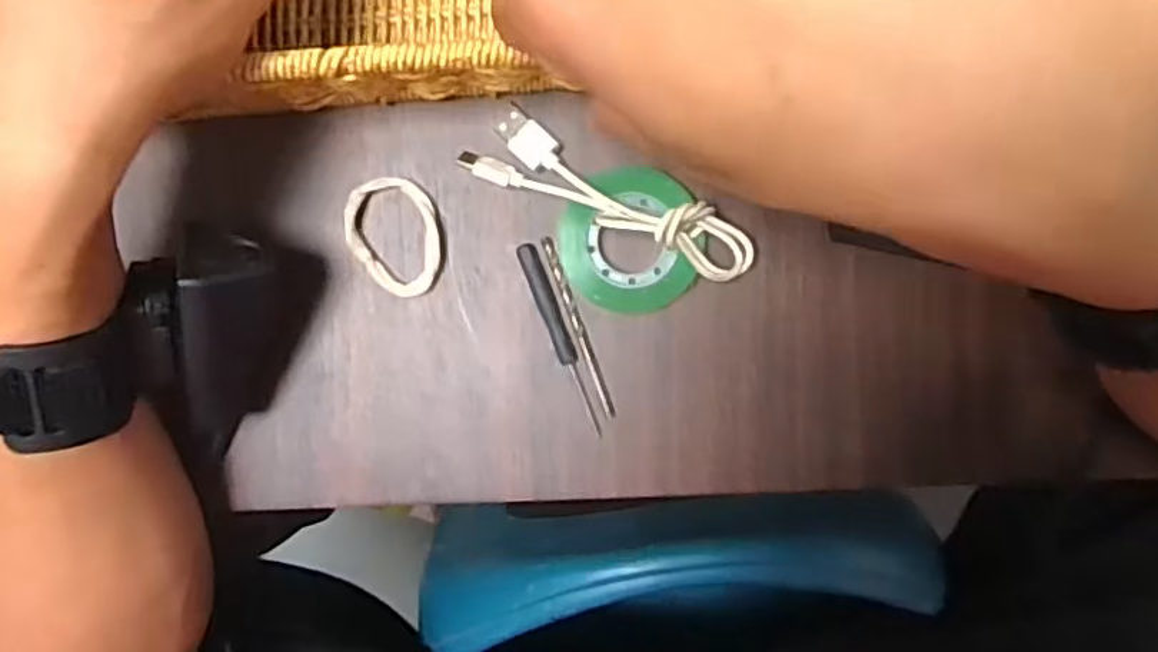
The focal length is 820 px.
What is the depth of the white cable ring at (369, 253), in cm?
31.2
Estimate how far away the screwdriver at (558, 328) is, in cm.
31.5
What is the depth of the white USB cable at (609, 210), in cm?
29.9
